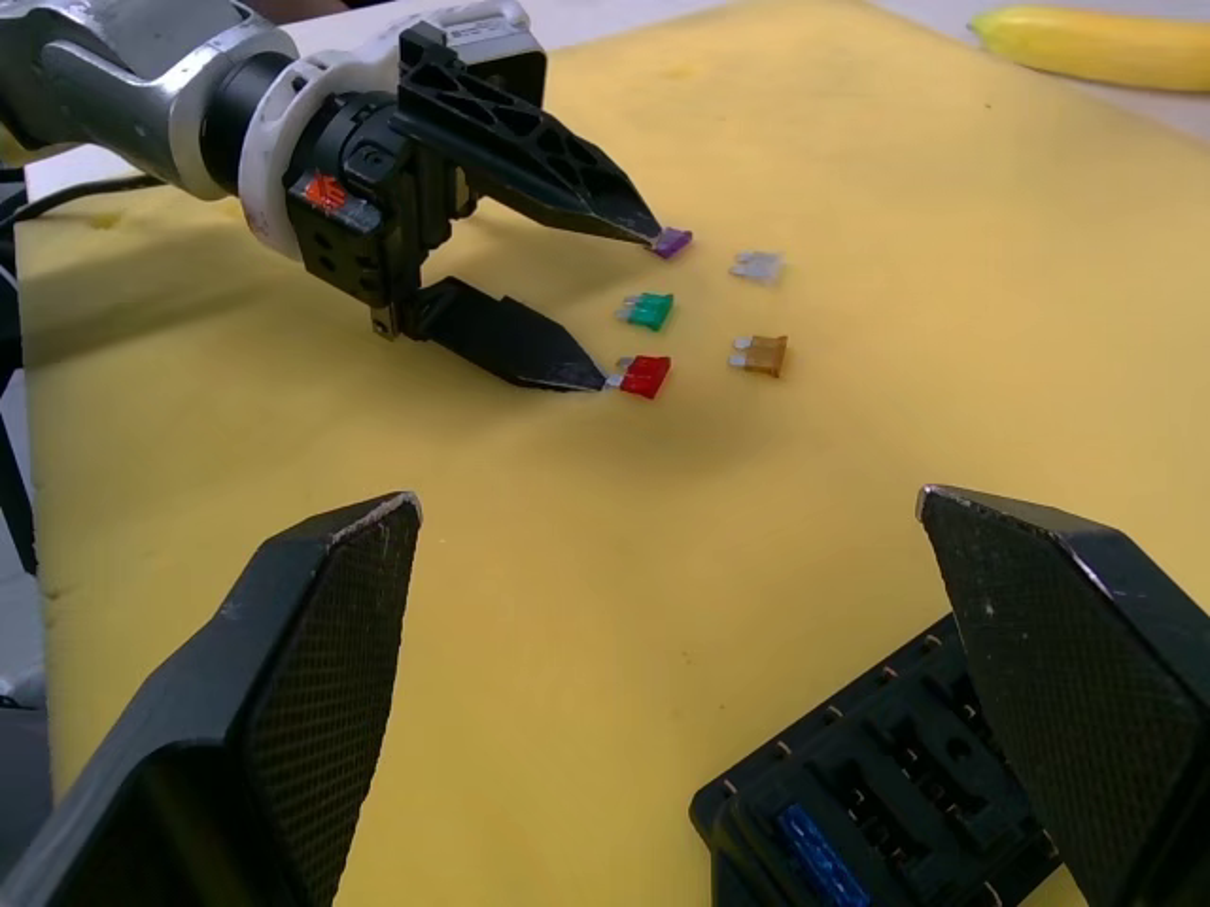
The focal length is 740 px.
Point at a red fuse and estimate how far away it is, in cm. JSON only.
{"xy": [645, 373], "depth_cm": 25.6}
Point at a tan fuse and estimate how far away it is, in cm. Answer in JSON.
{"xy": [762, 354], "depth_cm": 26.3}
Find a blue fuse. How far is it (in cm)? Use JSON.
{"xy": [825, 870], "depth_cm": 13.1}
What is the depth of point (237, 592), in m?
0.068
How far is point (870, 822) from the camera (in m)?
0.139
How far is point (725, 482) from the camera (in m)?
0.226
